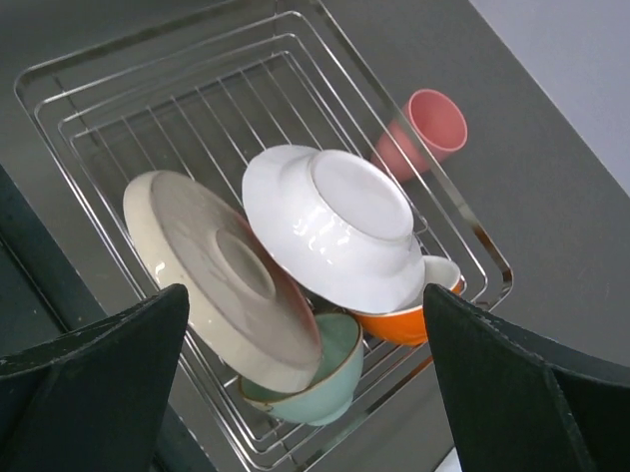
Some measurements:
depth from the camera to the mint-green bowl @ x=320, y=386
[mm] 292 mm, roughly.
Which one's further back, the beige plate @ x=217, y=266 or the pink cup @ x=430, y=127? The pink cup is farther.
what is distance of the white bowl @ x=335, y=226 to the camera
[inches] Approximately 12.9 in.
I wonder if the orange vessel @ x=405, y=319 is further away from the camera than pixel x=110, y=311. no
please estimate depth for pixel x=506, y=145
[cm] Roughly 58.3 cm from the viewpoint.
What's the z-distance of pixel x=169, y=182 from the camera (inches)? That's 10.8 in.
